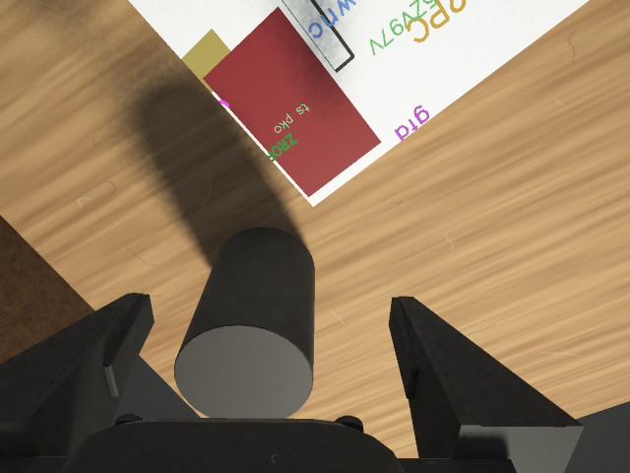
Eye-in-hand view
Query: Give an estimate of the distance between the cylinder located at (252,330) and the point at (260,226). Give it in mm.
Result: Looks like 68 millimeters.
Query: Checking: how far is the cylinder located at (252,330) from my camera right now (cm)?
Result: The camera is 13.9 centimeters from the cylinder located at (252,330).
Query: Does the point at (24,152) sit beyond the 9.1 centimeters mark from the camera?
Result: Yes.
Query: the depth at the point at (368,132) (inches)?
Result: Roughly 6.4 inches from the viewpoint.
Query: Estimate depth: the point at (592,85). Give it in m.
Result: Around 0.169 meters.
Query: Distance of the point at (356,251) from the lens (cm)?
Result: The depth is 20.4 centimeters.
